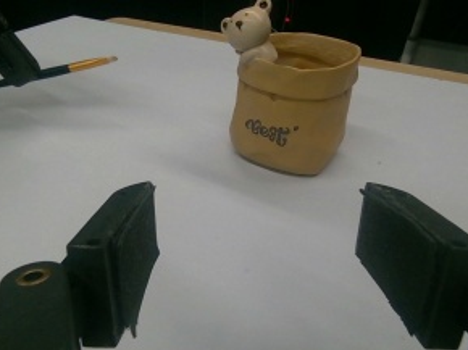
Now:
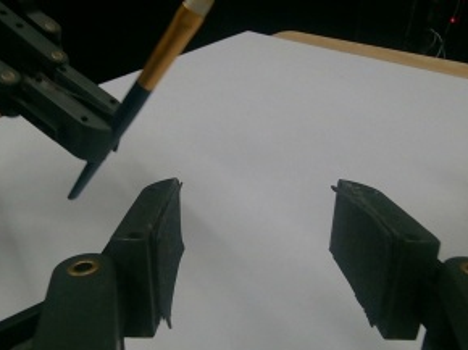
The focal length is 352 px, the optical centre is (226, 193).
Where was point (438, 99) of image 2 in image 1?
[226, 62]
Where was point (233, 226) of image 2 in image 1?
[21, 172]
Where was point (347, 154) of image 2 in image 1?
[141, 106]
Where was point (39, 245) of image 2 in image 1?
out of view
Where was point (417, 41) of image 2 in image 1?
hidden
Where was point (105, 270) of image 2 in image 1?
on the gripper
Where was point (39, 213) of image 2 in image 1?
out of view
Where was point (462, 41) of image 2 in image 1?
hidden
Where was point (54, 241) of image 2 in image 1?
out of view
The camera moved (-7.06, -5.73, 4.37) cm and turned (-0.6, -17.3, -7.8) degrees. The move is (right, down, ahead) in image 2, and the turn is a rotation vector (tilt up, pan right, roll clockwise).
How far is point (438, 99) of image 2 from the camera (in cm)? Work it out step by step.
Match in image 1: (226, 62)
Lens distortion: small
Without the rotation = (226, 62) rotated by (0.6, 17.3, 7.8) degrees = (355, 59)
Parallax in x = 355 - 438 = -83 px
Pixels from centre = 355 - 226 = 129 px
Depth = (focal length * move right - pixels from centre * move ahead) / parallax = (352 * (-7.06) - 129 * 4.37) / (-83) = (-2485.12 - 563.73) / (-83) = -3048.85 / (-83) = 36.7 cm
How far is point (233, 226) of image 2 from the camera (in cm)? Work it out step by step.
Match in image 1: (21, 172)
Lens distortion: small
Without the rotation = (21, 172) rotated by (0.6, 17.3, 7.8) degrees = (149, 153)
Parallax in x = 149 - 233 = -84 px
Pixels from centre = 149 - 226 = -77 px
Depth = (focal length * move right - pixels from centre * move ahead) / parallax = (352 * (-7.06) - (-77) * 4.37) / (-84) = (-2485.12 - (-336.49)) / (-84) = -2148.63 / (-84) = 25.6 cm
